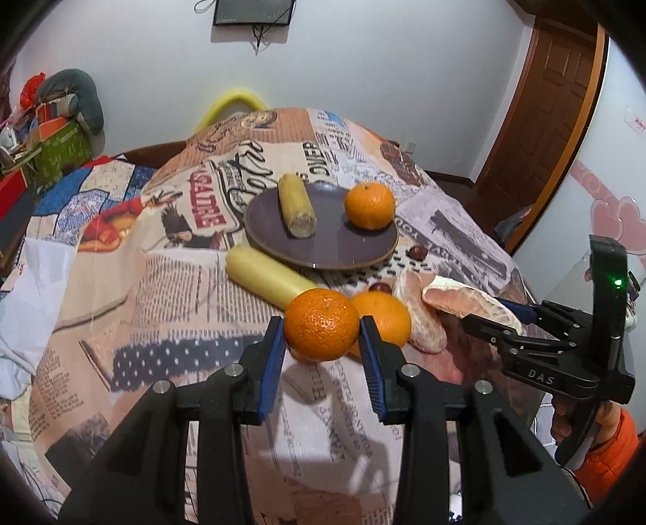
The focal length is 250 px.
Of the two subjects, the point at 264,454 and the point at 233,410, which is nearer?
the point at 233,410

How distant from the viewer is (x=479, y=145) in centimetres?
182.5

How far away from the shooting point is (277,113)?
22.32 inches

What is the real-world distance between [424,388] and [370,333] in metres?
0.04

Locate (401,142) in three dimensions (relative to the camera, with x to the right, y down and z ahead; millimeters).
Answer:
(581, -894, 1664)

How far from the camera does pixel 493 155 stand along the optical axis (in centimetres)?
173.6

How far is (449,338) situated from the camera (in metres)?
0.23

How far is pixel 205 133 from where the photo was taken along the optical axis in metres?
0.61

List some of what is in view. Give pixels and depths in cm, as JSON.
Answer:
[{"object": "tablecloth", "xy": [202, 202], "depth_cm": 30.5}, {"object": "dark round plate", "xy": [323, 250], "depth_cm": 28.6}, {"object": "orange mandarin", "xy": [322, 324], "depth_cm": 10.7}, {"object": "table", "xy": [170, 323], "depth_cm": 17.7}]

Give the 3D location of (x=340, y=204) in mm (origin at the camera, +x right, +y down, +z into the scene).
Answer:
(24, -82, 358)

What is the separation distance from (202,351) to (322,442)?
115mm

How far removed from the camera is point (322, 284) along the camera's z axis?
0.844ft

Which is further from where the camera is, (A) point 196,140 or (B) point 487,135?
(B) point 487,135

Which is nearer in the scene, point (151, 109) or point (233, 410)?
point (233, 410)

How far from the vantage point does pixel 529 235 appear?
1058 millimetres

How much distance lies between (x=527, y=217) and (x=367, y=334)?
1485 millimetres

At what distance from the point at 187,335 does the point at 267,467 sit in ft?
0.40

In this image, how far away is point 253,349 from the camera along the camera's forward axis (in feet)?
0.30
